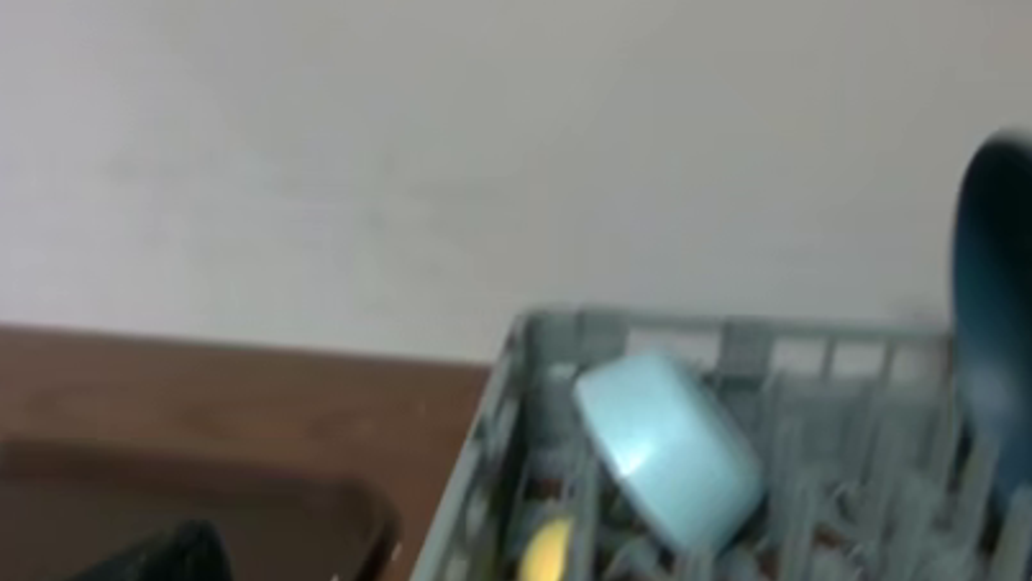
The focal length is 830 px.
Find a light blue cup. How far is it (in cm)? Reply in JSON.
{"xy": [677, 454], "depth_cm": 39.4}
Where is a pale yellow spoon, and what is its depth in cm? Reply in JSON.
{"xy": [546, 549], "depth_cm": 42.4}
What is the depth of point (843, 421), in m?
0.543
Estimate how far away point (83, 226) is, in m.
0.649
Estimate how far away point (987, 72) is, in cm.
55.9
